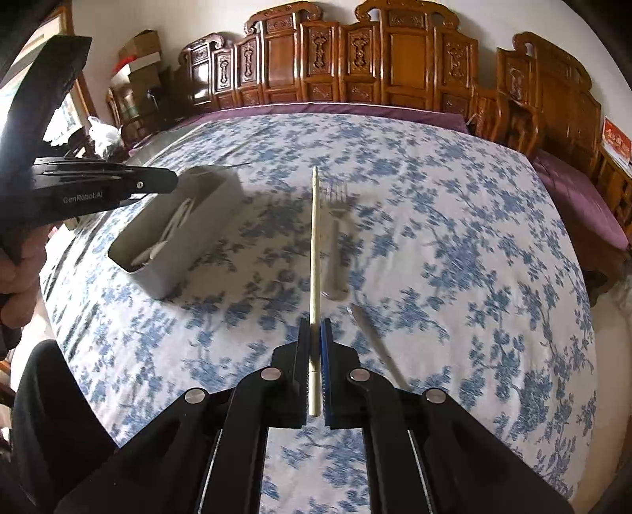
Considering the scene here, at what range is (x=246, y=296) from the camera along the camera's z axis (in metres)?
0.24

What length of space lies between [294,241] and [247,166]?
237mm

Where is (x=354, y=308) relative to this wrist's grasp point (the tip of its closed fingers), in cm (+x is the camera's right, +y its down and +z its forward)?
(3.6, 0.2, 8.9)

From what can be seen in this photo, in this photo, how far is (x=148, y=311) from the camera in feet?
0.79

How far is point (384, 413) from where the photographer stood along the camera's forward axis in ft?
0.20

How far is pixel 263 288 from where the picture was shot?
0.802 ft

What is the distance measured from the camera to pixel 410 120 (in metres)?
0.80

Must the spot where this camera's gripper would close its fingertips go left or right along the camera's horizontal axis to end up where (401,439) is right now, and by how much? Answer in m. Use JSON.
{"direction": "right", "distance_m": 0.021}

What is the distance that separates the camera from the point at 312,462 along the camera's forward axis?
139 millimetres

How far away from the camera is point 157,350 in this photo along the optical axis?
0.682 feet

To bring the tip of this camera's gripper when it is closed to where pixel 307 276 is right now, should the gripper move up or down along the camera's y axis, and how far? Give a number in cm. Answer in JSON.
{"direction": "up", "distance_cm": 2.7}

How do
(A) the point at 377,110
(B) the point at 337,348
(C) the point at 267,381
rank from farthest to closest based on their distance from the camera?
(A) the point at 377,110 > (B) the point at 337,348 > (C) the point at 267,381

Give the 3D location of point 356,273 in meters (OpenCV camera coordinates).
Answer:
(0.042, 0.007, 0.243)

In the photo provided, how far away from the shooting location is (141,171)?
0.424ft

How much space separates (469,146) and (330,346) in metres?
0.56

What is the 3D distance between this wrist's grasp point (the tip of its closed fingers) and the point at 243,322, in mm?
116

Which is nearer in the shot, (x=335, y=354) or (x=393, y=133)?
(x=335, y=354)

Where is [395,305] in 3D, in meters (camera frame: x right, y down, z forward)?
(0.075, 0.036, 0.215)

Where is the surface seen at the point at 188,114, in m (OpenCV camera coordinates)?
(-0.990, -1.200, 1.445)

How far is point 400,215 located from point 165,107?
77.54 inches

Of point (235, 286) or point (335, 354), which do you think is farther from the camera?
point (235, 286)

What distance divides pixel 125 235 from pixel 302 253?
25.9 cm

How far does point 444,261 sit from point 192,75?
80.59 inches

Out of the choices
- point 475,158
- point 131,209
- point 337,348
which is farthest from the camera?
point 131,209

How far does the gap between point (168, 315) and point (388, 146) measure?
45.9 centimetres

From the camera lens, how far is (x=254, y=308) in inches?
9.06
